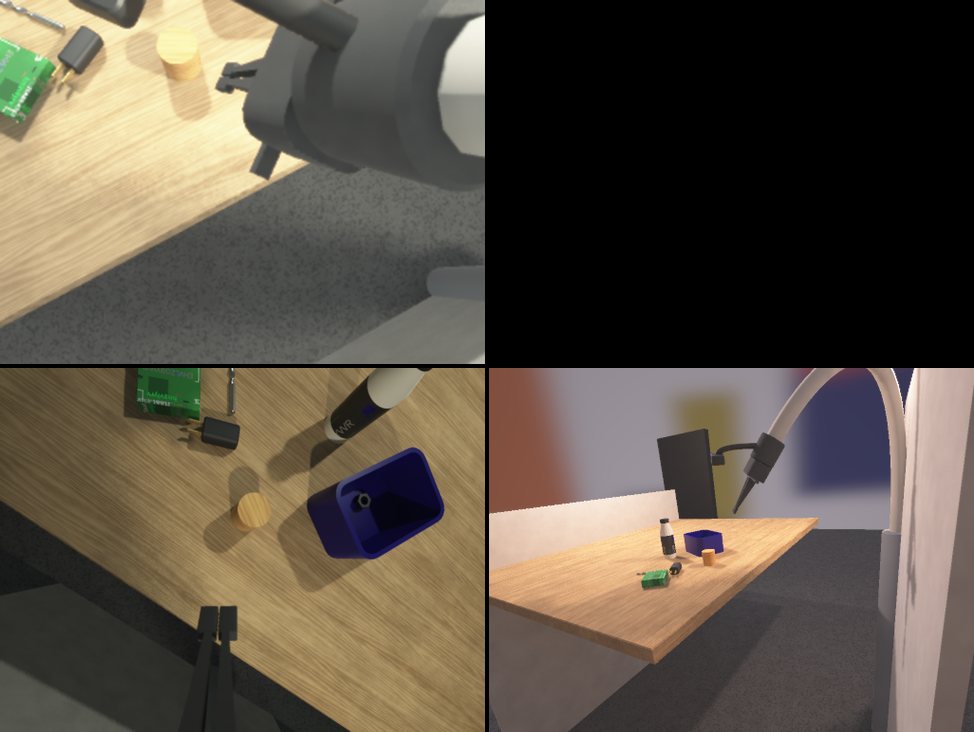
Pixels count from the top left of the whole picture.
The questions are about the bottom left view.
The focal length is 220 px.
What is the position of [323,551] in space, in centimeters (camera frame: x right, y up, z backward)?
(11.6, -0.2, -32.0)

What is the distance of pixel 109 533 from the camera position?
25.9 cm

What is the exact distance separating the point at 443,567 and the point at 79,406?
0.562 meters

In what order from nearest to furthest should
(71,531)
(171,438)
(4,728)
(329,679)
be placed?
(71,531) → (171,438) → (329,679) → (4,728)

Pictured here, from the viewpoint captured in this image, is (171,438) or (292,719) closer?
(171,438)

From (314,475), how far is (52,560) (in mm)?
1152

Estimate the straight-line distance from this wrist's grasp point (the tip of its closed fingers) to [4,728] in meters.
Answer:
0.551

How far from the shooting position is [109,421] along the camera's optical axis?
0.262 metres

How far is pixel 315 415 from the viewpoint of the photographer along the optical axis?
0.323 metres

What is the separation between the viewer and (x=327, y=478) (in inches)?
12.77

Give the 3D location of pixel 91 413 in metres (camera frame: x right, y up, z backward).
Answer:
(-0.173, 0.156, -0.258)

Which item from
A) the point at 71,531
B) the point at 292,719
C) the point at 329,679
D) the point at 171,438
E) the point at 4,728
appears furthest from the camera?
the point at 292,719

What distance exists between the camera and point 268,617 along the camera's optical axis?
30.0 centimetres

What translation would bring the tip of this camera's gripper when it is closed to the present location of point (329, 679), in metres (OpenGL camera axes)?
(0.135, -0.149, -0.189)

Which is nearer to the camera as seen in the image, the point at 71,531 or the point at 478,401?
the point at 71,531

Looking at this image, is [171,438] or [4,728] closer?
[171,438]

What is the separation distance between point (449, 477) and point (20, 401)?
603 mm

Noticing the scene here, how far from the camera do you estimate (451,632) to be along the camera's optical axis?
36.9cm

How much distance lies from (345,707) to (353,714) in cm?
1.8

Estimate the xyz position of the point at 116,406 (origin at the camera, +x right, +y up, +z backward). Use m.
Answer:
(-0.148, 0.169, -0.264)

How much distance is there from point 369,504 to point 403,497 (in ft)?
0.149

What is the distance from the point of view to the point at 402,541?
0.891 feet

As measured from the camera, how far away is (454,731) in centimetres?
36.6

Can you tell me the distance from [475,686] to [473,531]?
0.261 metres

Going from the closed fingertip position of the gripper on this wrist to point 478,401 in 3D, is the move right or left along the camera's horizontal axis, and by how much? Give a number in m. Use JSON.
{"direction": "right", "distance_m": 0.429}

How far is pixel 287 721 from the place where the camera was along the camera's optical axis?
3.957ft

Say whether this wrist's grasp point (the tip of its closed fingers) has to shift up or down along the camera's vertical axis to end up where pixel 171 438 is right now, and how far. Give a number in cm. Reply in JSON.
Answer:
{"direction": "up", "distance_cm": 17.2}
